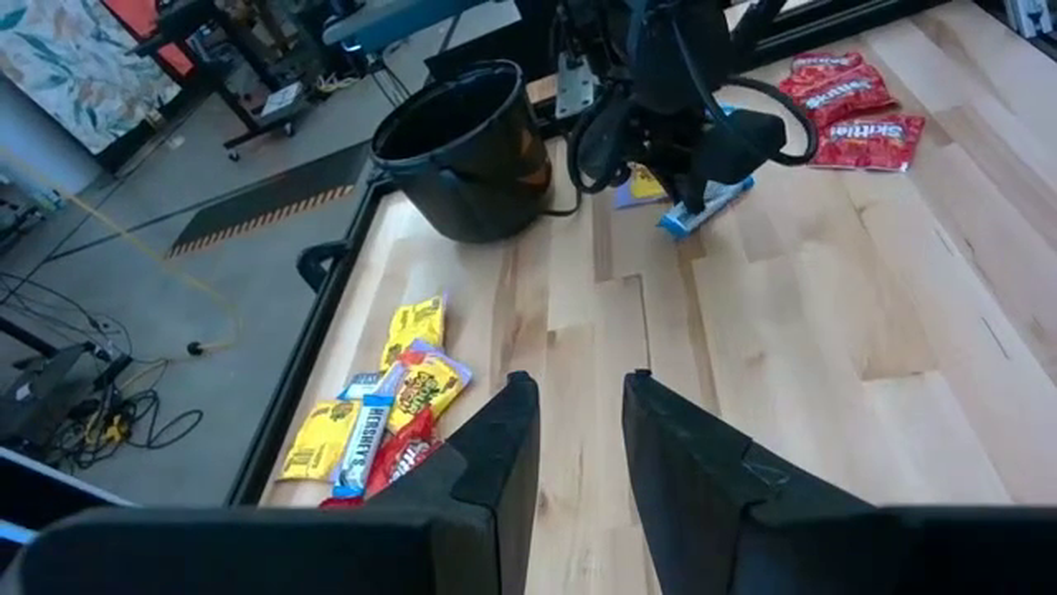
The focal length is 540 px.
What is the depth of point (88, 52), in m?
4.68
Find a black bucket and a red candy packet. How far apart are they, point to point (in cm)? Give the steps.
Black bucket: pixel (456, 146), depth ≈ 47.7 cm
Red candy packet: pixel (871, 142), depth ≈ 45.3 cm
Difference in the image plane ≈ 35.7 cm
Depth difference = 47.7 − 45.3 = 2.4 cm
Straight-line distance = √(difference in the image plane² + depth difference²) = √(35.7² + 2.4²) = 35.8 cm
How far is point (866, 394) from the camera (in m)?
0.33
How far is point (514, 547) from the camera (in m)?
0.07
